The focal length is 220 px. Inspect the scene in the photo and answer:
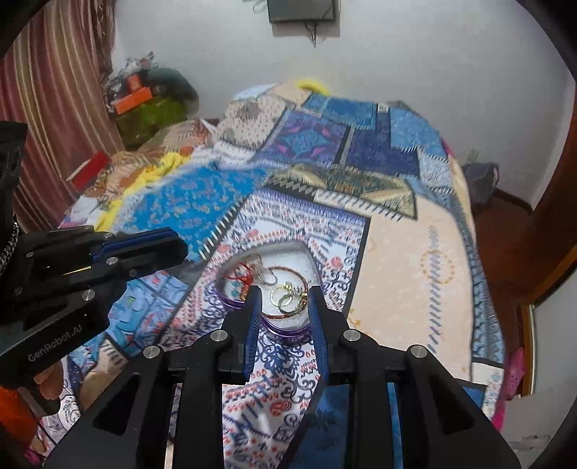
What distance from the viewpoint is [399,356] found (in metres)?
0.07

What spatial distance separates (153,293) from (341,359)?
0.756 feet

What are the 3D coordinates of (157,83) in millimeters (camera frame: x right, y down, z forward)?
(-881, -1102, 1116)

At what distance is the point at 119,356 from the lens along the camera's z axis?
0.554 feet

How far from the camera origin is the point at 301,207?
30.4 centimetres

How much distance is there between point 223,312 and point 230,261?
51 millimetres

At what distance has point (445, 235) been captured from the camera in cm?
26.7

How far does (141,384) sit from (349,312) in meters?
0.19

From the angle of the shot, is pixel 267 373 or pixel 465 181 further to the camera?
pixel 465 181

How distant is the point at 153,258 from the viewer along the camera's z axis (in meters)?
0.10

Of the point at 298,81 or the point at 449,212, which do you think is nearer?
the point at 449,212

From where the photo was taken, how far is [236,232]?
11.14 inches

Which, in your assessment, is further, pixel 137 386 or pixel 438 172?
pixel 438 172

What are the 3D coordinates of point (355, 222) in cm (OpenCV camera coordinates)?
(9.8, -2.1, 28.2)

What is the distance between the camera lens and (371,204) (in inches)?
11.92

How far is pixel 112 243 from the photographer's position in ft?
0.32

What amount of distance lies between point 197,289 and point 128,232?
0.19 meters
